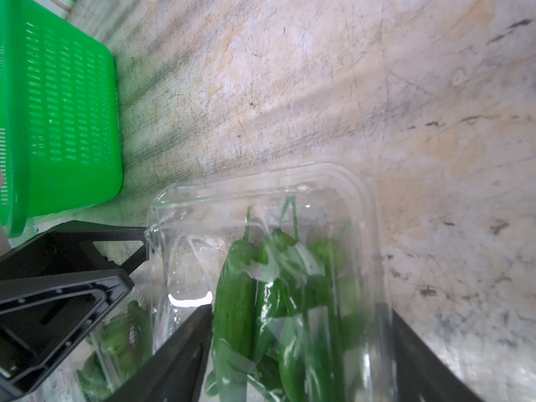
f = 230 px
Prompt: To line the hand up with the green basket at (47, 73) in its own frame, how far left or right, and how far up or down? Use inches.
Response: Left 10.3 in; up 3.4 in

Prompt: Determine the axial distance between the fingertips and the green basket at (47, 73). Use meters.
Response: 0.198 m

